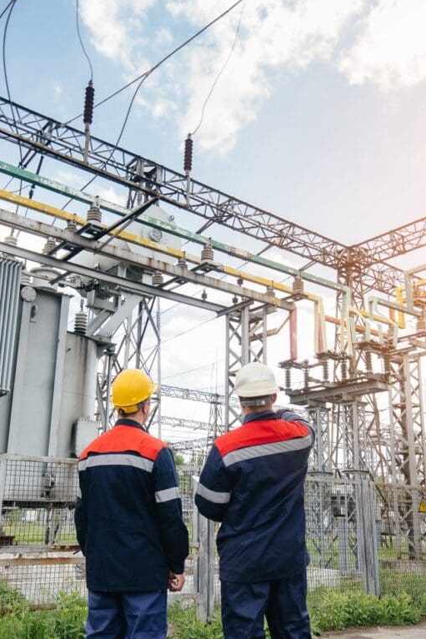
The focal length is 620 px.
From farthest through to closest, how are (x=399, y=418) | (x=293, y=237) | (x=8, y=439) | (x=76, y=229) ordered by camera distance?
(x=293, y=237), (x=399, y=418), (x=76, y=229), (x=8, y=439)

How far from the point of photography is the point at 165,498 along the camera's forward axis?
3208mm

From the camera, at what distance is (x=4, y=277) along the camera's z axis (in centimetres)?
724

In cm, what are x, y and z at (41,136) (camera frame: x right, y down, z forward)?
(-452, -479, 1644)

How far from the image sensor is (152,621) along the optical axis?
304cm

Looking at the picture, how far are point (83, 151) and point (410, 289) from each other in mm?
10485

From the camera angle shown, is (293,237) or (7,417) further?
(293,237)

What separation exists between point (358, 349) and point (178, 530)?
16239 millimetres

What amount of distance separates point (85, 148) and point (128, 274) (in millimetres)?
4192

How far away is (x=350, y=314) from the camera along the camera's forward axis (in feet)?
64.2

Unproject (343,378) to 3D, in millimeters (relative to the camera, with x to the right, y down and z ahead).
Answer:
(3992, 1816, 18962)

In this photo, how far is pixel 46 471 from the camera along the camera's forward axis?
21.6ft

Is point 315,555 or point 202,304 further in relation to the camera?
point 315,555

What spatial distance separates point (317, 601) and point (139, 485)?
17.3 feet

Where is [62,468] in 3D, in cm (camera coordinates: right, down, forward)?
(-174, 173, 705)

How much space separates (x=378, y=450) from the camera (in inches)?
758

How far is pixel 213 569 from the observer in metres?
6.53

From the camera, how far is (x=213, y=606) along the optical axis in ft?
21.1

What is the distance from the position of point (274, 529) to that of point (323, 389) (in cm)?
1561

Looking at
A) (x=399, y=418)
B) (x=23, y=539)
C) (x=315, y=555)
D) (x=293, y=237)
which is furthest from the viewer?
(x=293, y=237)

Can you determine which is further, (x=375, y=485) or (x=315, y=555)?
(x=315, y=555)

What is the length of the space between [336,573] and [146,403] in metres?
6.08

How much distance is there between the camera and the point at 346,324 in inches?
763
